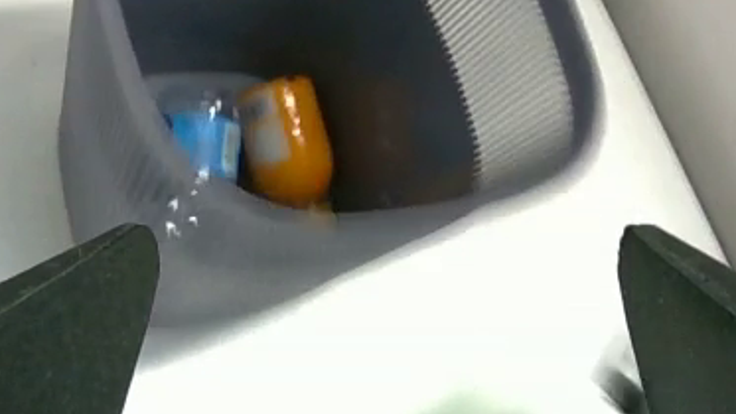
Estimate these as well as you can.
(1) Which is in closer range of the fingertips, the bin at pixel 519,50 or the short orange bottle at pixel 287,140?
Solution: the bin
